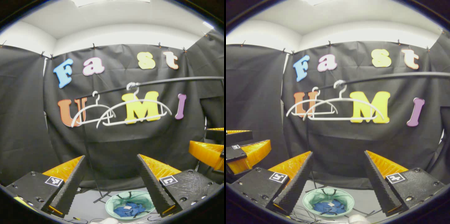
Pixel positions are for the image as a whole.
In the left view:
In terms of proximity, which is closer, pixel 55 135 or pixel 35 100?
pixel 35 100

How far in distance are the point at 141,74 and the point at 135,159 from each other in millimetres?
986

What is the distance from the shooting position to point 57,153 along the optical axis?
91.9 centimetres

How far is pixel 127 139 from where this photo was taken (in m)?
0.897

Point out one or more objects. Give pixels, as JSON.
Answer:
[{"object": "pale green laundry hamper", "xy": [112, 200]}, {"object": "black rail", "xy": [178, 80]}]

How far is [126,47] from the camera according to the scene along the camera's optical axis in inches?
34.09

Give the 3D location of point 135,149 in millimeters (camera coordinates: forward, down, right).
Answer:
(903, 420, 230)

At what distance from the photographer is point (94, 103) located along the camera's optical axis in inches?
36.74

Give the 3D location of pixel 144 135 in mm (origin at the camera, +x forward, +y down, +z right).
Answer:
(893, 251, 311)

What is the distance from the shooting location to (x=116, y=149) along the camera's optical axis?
2.965ft

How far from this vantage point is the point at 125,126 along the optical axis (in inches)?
35.52

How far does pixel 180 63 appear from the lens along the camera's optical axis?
0.769m

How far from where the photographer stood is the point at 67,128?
3.013 ft

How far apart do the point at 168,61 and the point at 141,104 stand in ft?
2.145

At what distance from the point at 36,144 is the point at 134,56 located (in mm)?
1388

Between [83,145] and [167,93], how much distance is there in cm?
105.0
